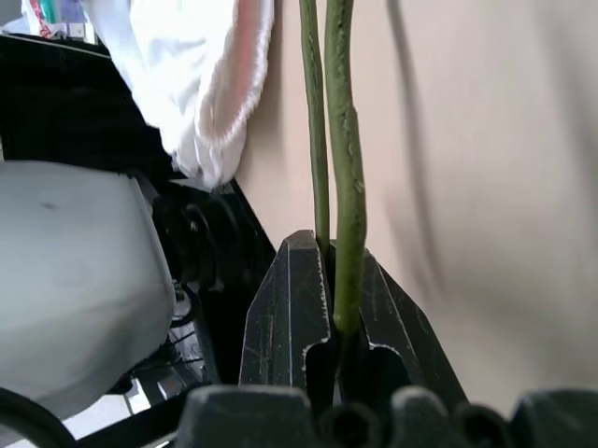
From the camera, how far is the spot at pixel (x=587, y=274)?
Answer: 8.8 cm.
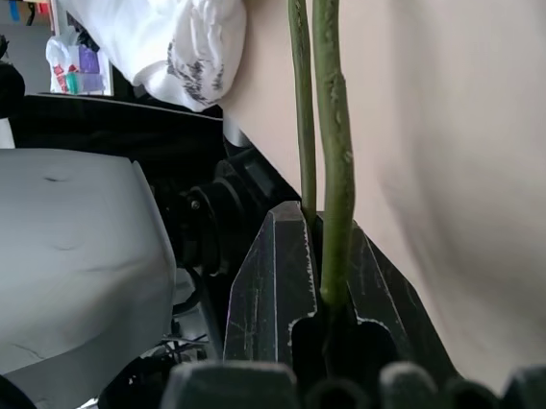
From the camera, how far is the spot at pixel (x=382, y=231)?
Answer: 12.2 cm.
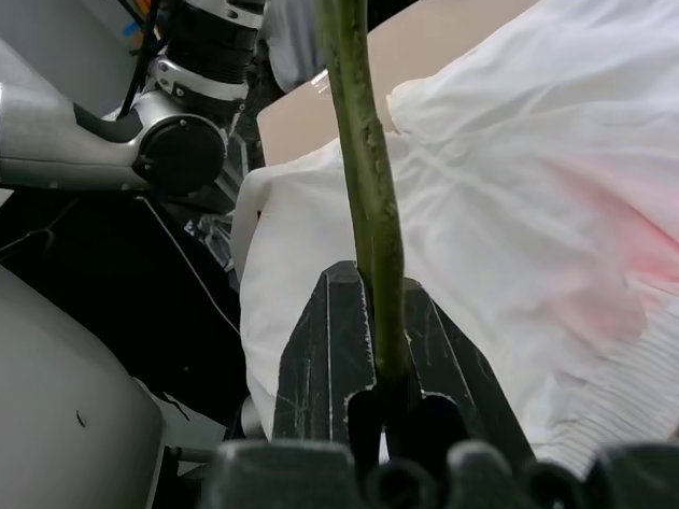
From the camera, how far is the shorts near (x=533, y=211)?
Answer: 24.7 cm.
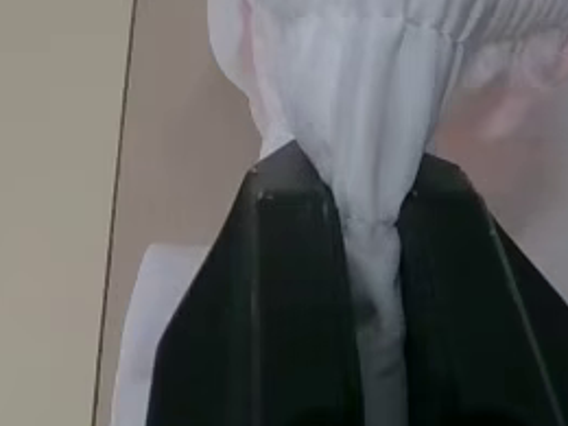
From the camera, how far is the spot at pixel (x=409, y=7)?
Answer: 7.5 cm.
